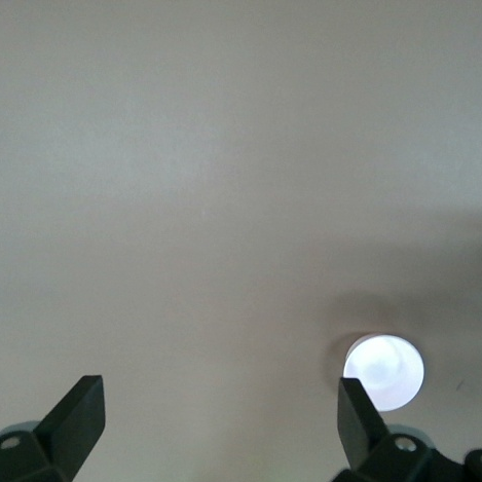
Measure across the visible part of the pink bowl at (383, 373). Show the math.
Actual size ~ 12.1 cm
Edges: (356, 340), (414, 396)
Size in the image = sqrt((414 - 356)**2 + (396 - 340)**2) = 81 px
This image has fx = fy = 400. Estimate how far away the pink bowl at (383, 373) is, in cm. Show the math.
Distance = focal length * actual size / size in the image = 400 * 12.1 / 81 = 59.8 cm
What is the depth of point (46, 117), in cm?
60.7
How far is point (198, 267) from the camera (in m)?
0.623
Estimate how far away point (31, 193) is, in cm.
62.4
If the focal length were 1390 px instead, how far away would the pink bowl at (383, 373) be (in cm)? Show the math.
Distance = focal length * actual size / size in the image = 1390 * 12.1 / 81 = 207.6 cm
